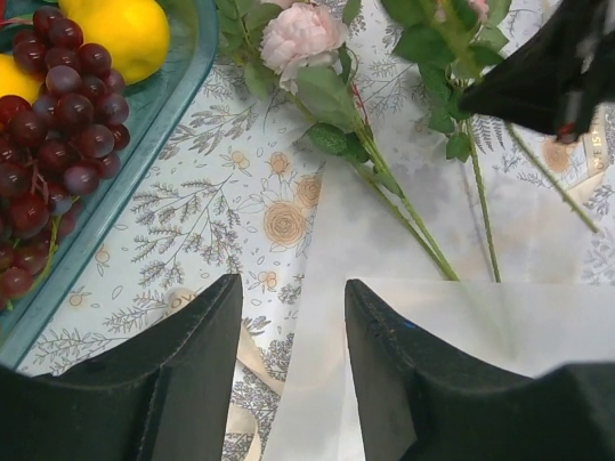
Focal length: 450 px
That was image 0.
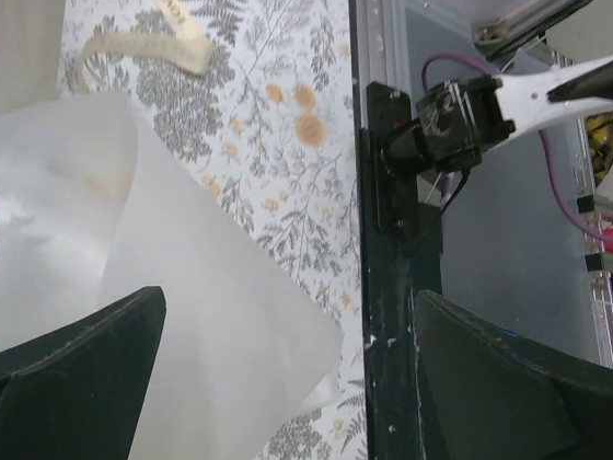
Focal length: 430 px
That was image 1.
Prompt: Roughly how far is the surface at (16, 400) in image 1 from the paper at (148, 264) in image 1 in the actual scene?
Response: 0.305 m

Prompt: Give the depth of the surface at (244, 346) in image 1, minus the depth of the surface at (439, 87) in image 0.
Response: -0.075 m

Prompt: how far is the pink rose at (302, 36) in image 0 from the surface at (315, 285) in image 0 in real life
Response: 0.208 m

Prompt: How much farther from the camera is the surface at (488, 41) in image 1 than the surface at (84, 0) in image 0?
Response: 0.415 m

